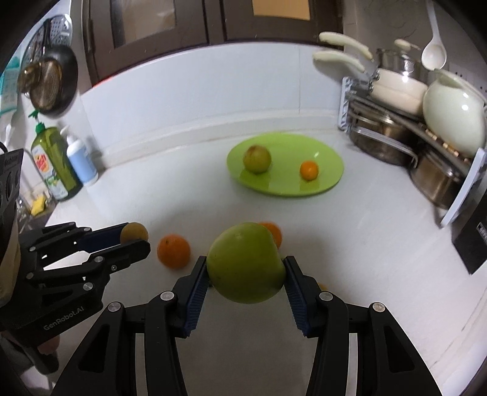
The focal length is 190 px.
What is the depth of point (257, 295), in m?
0.092
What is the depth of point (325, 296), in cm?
7.3
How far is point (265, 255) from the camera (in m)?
0.092
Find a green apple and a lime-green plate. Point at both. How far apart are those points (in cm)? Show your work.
Green apple: pixel (246, 268), depth ≈ 8.9 cm
Lime-green plate: pixel (288, 149), depth ≈ 38.2 cm
Difference across the image ≈ 18.2 cm
Depth difference = 38.2 − 8.9 = 29.3 cm
Total distance = √(difference across the image² + depth difference²) = √(18.2² + 29.3²) = 34.5 cm
